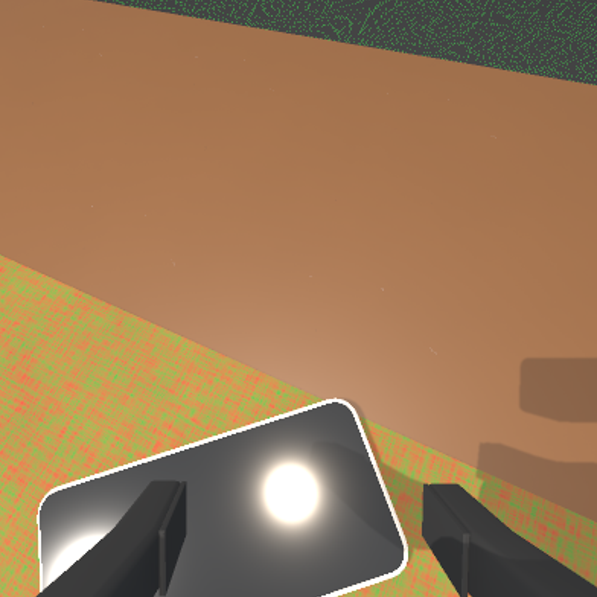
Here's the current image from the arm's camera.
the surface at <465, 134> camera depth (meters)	0.28
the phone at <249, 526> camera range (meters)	0.17
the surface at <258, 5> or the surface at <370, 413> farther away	surface at <258, 5>
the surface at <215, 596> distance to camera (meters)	0.16
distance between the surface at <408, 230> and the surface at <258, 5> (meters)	1.78
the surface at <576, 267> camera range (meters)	0.23
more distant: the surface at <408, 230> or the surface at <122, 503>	surface at <408, 230>
